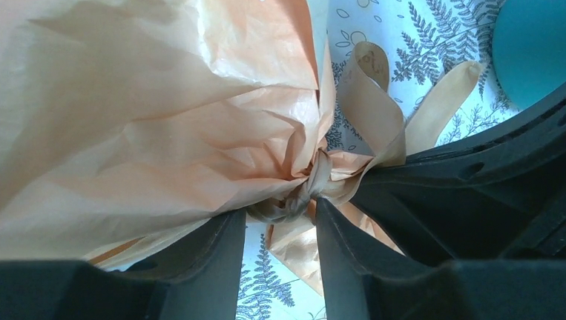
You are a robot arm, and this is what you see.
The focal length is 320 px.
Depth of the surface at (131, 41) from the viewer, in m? 0.142 metres
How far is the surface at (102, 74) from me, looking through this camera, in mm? 142 millimetres
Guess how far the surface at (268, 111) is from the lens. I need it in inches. 5.2 inches
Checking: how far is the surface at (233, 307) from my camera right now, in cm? 11.0 centimetres
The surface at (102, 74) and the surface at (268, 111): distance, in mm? 78 millimetres
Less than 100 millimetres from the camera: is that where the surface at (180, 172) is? No
